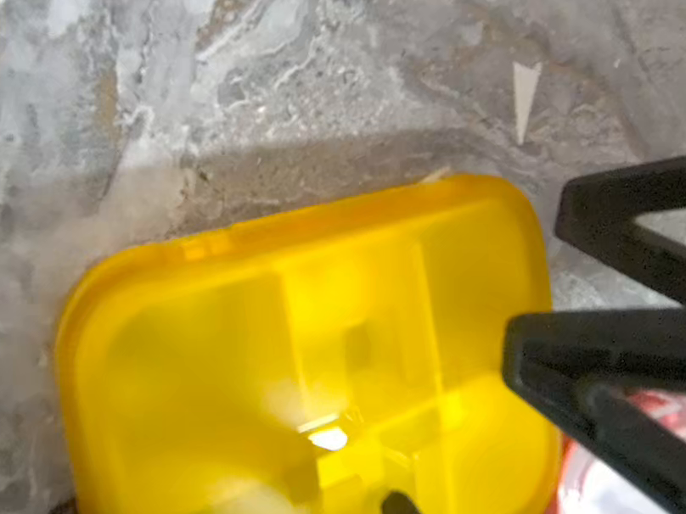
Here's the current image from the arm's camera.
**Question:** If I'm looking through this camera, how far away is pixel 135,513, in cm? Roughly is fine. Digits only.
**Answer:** 8

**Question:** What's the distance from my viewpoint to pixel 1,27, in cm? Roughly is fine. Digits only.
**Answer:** 8

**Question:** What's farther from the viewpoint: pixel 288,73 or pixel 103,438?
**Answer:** pixel 288,73

